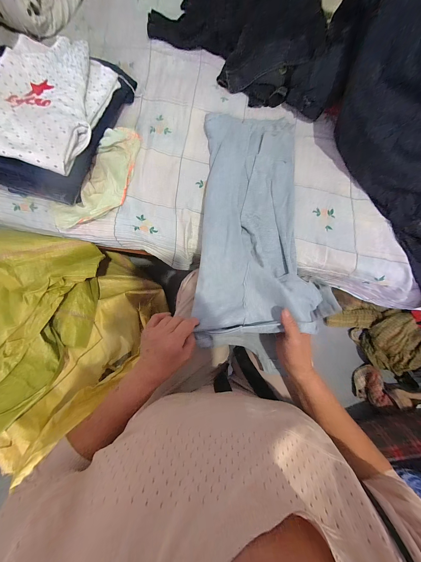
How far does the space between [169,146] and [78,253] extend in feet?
1.212

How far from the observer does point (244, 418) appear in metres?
0.253

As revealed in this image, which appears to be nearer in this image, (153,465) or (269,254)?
(153,465)

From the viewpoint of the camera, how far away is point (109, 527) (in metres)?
0.141

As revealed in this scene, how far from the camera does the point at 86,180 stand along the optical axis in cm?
47.9

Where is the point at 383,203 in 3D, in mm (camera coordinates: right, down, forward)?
(405, -181, 456)

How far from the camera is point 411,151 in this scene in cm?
38.9

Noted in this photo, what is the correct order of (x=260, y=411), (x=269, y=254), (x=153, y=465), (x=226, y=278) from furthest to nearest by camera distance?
(x=269, y=254)
(x=226, y=278)
(x=260, y=411)
(x=153, y=465)

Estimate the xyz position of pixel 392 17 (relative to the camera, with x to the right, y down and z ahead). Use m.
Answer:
(0.317, -0.458, 0.338)

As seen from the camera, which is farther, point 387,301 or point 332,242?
point 387,301

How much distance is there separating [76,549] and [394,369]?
1.018m

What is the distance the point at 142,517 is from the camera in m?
0.148

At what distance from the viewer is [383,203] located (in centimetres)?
45.6

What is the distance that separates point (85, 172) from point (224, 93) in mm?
414

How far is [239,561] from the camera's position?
12.8cm

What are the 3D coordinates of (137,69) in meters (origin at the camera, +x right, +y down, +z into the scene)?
(-0.194, -0.565, 0.521)

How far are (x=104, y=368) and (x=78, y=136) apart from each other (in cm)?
56.7

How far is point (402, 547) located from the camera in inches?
5.98

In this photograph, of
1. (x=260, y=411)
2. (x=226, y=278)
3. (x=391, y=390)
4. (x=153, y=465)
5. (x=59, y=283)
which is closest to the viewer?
(x=153, y=465)

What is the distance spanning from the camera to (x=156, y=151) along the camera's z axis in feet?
1.629

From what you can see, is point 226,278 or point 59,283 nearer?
point 226,278

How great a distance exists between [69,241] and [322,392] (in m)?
0.657

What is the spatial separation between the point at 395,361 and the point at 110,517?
3.266ft
